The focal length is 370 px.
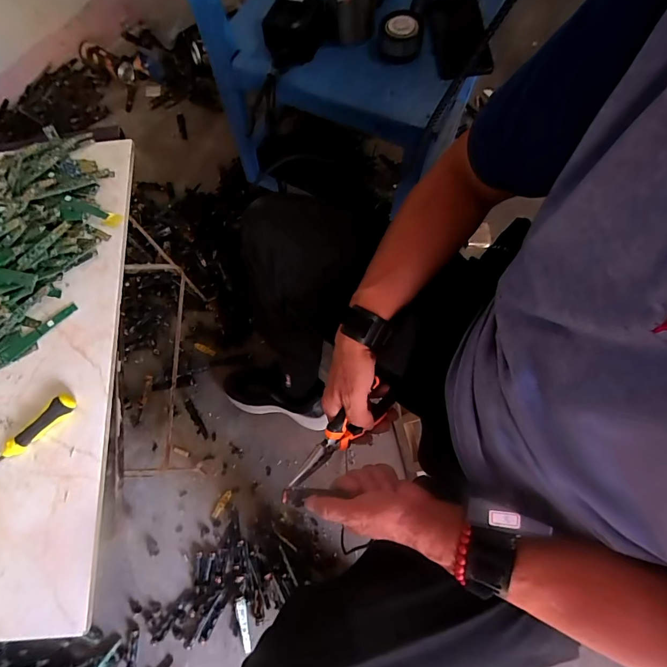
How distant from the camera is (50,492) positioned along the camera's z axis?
0.378 meters

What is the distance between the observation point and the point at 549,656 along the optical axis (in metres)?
0.320

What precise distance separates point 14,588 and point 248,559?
45.3 centimetres

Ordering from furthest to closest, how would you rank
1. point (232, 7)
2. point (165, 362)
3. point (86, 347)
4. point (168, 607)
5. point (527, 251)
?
point (232, 7) → point (165, 362) → point (168, 607) → point (86, 347) → point (527, 251)

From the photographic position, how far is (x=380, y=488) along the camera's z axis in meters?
0.378

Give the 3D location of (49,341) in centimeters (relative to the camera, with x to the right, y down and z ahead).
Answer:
(-33.4, 1.0, 42.9)

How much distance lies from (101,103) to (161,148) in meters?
0.232

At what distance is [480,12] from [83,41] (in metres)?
0.964

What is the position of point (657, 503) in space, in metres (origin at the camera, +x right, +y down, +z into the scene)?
(0.210, 0.110, 0.243)

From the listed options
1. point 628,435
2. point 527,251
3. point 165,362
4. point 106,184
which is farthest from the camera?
point 165,362

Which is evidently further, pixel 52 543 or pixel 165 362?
pixel 165 362

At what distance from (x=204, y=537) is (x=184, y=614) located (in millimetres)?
134

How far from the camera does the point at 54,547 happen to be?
1.181ft

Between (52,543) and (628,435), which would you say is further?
(52,543)

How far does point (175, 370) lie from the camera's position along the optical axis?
33.86 inches

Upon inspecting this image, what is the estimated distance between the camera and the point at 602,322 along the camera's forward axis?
0.860 feet

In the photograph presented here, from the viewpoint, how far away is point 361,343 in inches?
16.01

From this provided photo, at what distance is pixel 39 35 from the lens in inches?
34.81

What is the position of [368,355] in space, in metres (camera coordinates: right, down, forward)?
(0.038, 0.024, 0.409)

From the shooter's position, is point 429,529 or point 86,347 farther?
point 86,347

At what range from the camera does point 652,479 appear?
24.0cm

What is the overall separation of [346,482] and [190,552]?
54.8 centimetres

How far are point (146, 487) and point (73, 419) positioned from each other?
1.473 feet
